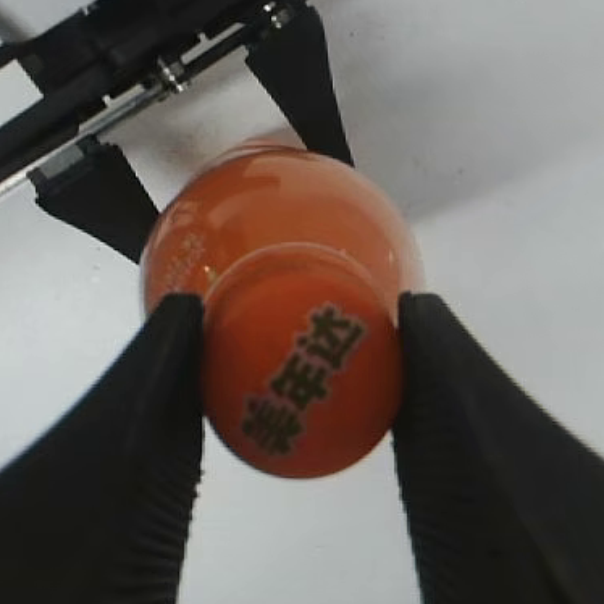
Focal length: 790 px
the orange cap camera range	10 centimetres
